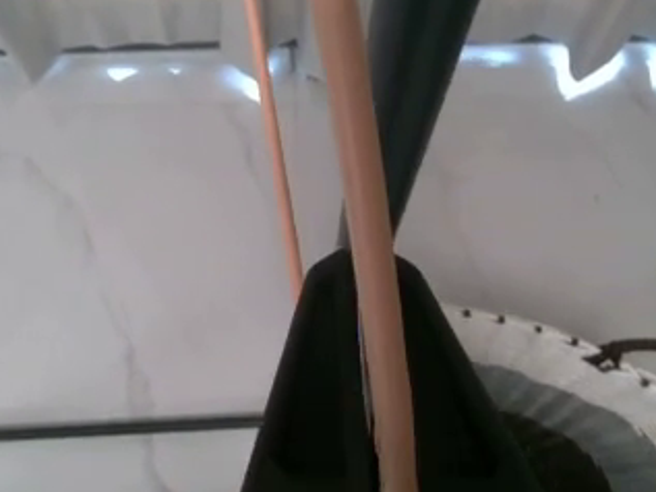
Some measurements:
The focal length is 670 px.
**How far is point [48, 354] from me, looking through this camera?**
106.9 centimetres

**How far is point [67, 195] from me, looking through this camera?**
117.7 centimetres

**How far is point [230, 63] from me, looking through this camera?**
126.9 centimetres

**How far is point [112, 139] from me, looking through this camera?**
122.1 centimetres

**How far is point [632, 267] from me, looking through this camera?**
118.3 centimetres

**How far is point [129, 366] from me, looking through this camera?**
106.9 centimetres

